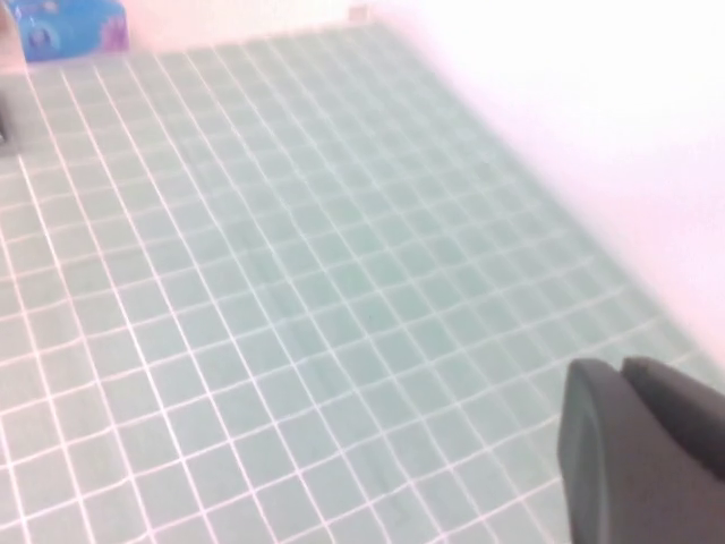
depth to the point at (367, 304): 734 mm.
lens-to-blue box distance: 939 mm.
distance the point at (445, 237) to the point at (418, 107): 280 mm.
